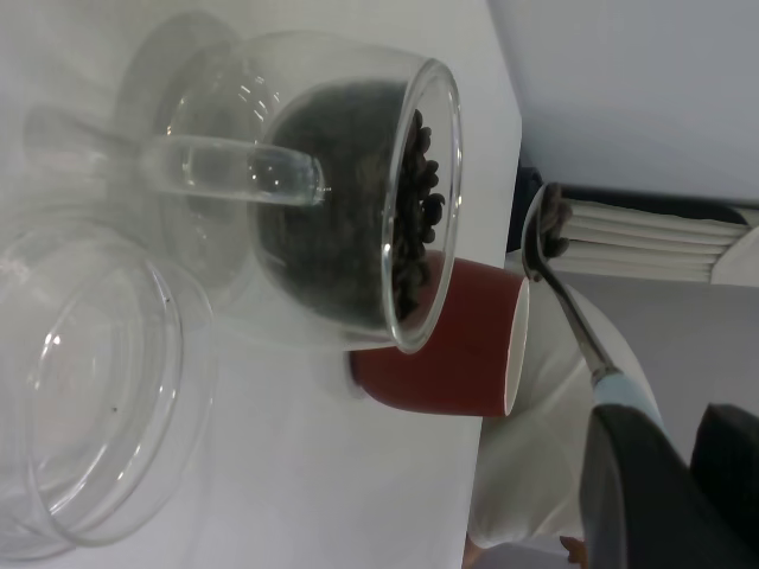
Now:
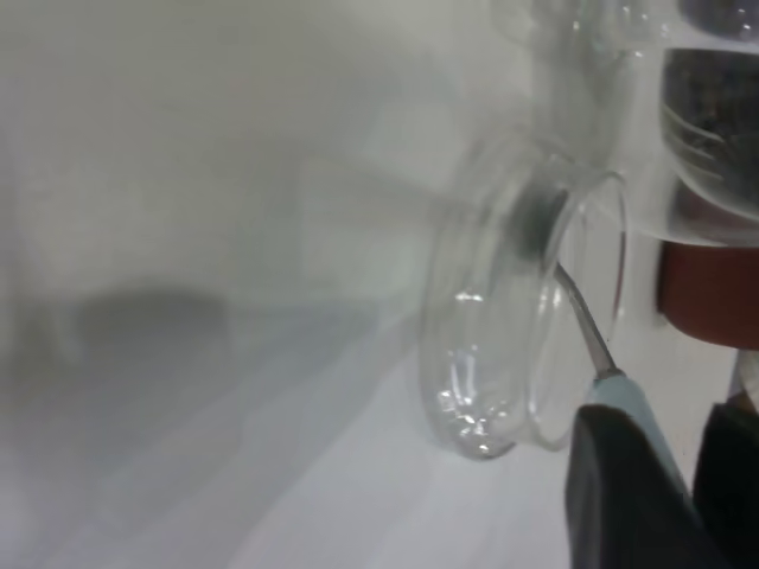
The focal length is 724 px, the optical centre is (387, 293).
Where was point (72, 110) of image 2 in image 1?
out of view
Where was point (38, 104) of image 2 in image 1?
out of view
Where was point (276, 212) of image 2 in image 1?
out of view
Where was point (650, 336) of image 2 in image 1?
[349, 407]
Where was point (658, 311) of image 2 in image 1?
[357, 383]
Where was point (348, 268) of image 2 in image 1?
out of view
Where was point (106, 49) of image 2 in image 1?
out of view
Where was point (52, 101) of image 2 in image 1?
out of view
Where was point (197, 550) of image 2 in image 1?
out of view
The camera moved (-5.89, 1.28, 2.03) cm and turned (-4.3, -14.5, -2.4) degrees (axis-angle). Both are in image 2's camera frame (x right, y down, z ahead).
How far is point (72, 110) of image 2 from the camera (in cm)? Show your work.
Same point in image 1: out of view, so can't triangulate
Estimated depth ≈ 8.5 cm
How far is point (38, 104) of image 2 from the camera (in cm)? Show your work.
Same point in image 1: out of view, so can't triangulate
Estimated depth ≈ 8.2 cm
